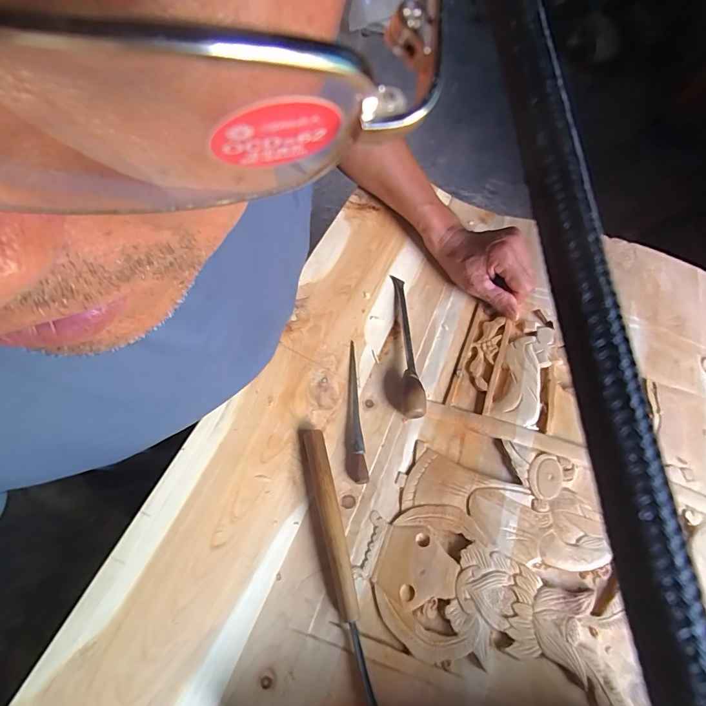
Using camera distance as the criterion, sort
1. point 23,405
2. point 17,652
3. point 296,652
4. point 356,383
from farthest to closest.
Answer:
point 17,652
point 356,383
point 296,652
point 23,405

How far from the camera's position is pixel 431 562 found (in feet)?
1.17

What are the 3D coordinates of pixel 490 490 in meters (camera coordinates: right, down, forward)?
(0.128, 0.128, 0.384)

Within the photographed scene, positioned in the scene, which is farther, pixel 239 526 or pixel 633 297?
pixel 633 297

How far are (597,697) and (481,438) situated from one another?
209 millimetres

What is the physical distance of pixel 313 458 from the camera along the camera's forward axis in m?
0.39

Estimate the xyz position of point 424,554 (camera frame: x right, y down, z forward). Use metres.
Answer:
(0.063, 0.176, 0.361)

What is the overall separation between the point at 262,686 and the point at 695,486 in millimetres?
418

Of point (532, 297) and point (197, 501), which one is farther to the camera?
point (532, 297)

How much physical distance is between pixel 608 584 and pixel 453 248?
0.37 meters

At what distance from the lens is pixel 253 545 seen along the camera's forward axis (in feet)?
1.17

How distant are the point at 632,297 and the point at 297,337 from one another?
0.41 meters

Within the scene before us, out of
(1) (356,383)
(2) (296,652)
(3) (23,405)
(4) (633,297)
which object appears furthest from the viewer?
(4) (633,297)

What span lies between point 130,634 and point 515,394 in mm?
400

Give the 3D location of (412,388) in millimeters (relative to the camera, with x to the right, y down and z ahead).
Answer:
(62, 37, 430)

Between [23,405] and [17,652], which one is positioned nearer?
[23,405]

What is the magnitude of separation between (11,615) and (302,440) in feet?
2.30

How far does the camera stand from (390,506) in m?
0.39

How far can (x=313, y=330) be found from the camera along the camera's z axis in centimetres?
46.3

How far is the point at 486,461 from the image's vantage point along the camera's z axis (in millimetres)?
409

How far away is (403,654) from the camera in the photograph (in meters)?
0.32

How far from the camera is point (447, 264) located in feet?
1.69

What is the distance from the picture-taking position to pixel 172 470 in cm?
36.5
